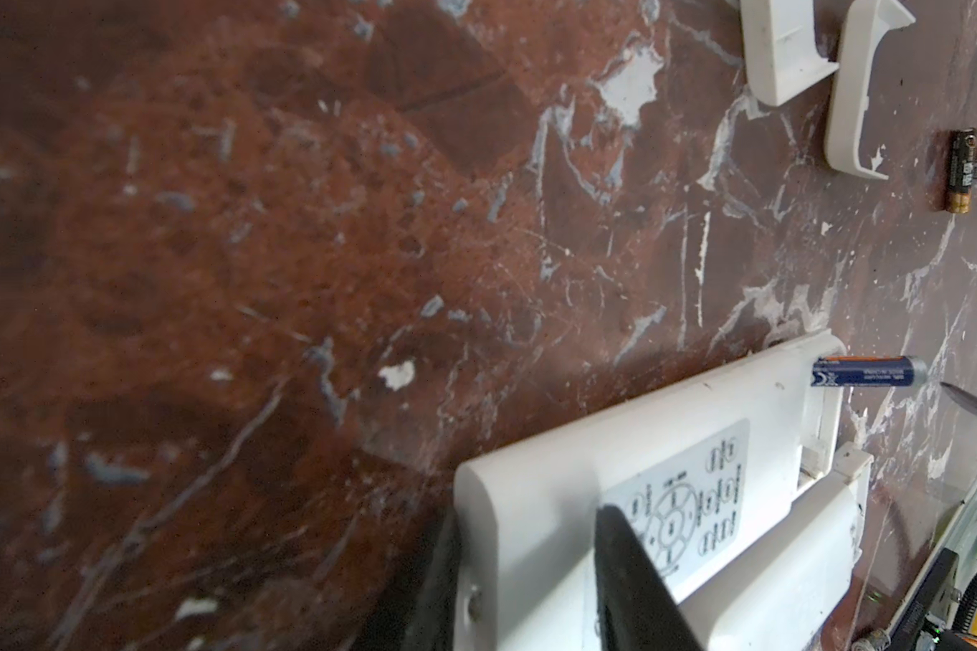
Question: Which direction, right or left, takes the gripper farther from the blue battery at (x=836, y=371)?
Answer: left

Question: Would the black-and-gold battery at (x=965, y=138) need to move right to be level horizontally with the gripper, the gripper staying put?
Answer: no

Question: In the photo, which way is away from the black-and-gold battery at (x=965, y=138) for the gripper, vertically speaking?
Answer: down

Question: To place the black-and-gold battery at (x=965, y=138) at the blue battery at (x=836, y=371), would a person move it down or up in the picture?
Answer: down

Question: Does 0.5 metres of forward motion overshoot the black-and-gold battery at (x=965, y=138), in terms of where the gripper's fingertips end up?
Answer: yes

Question: which direction in depth does the black-and-gold battery at (x=965, y=138) travel to get to the blue battery at (x=836, y=371): farther from the camera or closer to it?
Answer: closer

